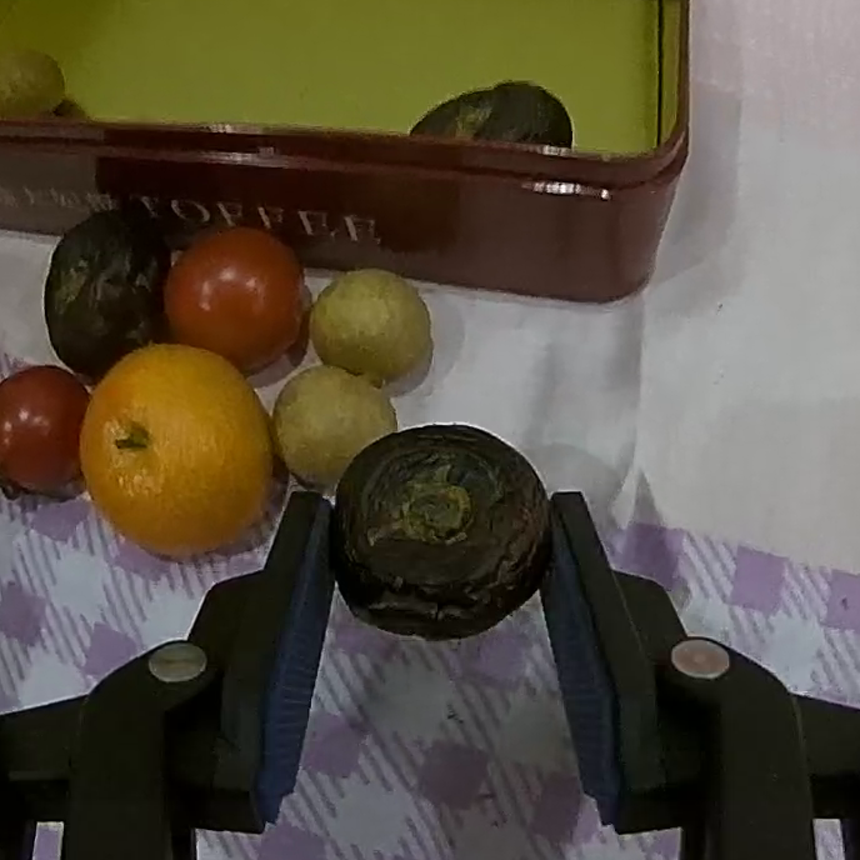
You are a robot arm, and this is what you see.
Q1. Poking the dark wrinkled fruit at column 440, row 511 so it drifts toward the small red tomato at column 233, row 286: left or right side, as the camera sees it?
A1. right

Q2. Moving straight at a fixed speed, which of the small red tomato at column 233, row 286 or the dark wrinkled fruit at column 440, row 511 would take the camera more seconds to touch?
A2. the small red tomato

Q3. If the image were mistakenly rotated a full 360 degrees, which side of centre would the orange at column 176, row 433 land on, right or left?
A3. left

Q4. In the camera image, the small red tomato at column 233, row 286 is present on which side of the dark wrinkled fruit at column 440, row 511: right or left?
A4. left

